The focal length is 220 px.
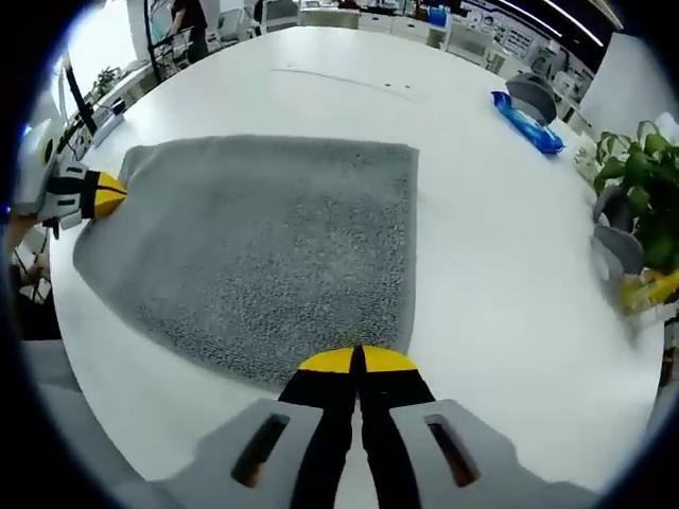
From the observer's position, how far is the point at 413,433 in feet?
0.140

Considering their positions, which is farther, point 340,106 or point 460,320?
point 340,106

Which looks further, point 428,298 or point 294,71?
point 294,71

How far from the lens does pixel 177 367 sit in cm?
10.2

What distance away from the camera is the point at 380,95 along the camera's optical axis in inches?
10.15

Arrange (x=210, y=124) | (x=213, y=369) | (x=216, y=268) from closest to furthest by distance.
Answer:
(x=213, y=369)
(x=216, y=268)
(x=210, y=124)

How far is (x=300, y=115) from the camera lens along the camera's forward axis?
0.221m

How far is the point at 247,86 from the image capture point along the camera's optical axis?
10.41 inches

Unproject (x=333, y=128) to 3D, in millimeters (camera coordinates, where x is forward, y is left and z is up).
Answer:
(211, 18, 124)

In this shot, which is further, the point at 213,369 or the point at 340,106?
the point at 340,106

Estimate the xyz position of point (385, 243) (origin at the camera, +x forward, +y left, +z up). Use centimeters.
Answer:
(14.1, -2.2, 0.3)

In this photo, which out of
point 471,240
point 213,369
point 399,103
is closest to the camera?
point 213,369

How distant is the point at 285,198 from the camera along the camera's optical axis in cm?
14.5

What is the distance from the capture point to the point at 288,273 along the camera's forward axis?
0.127 metres

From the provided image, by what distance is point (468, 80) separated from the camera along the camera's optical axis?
37.5 cm

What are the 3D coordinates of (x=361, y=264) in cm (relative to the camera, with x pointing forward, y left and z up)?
(13.4, -0.6, -1.0)

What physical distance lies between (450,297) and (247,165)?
0.179 meters

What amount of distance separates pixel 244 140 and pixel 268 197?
2.92 inches

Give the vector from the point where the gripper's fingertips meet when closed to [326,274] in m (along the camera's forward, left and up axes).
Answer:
(0.002, 0.026, 0.040)

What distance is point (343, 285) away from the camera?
0.418ft

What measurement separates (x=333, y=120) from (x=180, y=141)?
0.609 ft

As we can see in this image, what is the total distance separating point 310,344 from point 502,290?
0.147 m

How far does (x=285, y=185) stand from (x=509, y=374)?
0.718 feet

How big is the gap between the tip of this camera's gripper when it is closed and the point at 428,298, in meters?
0.047

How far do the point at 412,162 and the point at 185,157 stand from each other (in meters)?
0.218

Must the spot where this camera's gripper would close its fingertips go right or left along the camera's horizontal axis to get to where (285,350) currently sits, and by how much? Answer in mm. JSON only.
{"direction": "left", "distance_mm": 47}

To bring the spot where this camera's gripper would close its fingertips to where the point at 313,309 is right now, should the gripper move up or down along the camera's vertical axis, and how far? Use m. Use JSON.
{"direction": "up", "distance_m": 0.021}
